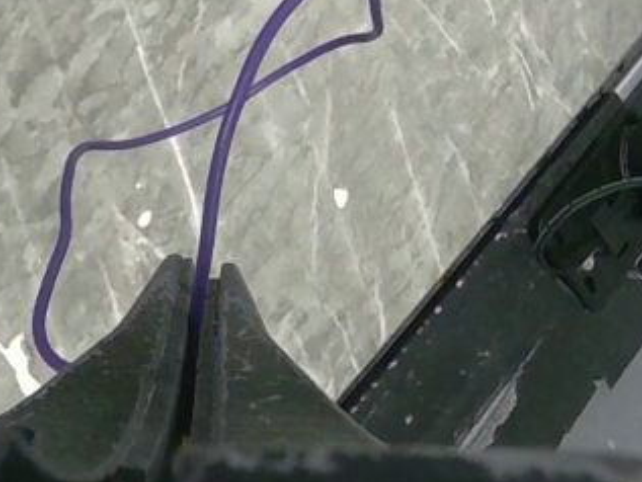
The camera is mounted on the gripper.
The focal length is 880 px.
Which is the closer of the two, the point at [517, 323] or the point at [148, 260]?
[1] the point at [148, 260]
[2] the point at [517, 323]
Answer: [1]
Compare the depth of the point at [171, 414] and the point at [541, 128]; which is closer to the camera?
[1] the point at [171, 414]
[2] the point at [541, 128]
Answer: [1]
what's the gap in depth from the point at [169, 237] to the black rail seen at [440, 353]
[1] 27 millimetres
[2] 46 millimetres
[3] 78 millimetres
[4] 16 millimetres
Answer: [3]
